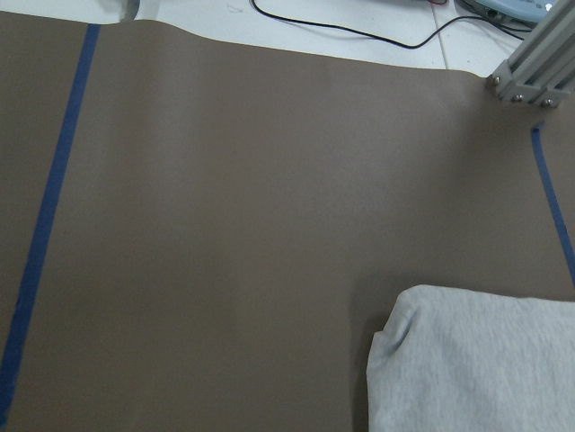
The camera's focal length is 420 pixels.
nearer item, the point at 490,172 vs the point at 205,185 = The point at 205,185.
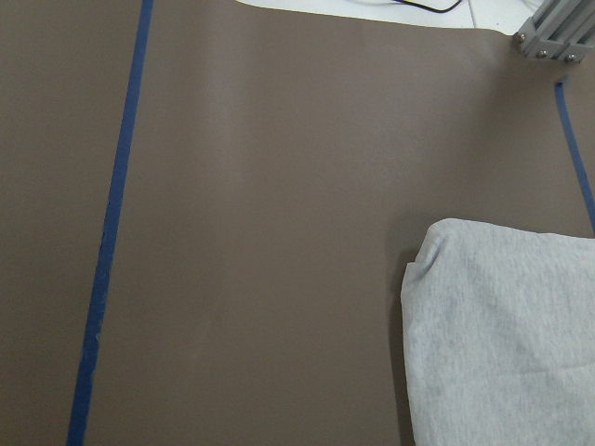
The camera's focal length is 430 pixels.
nearer item, the point at 558,354 vs the point at 403,37 = The point at 558,354.
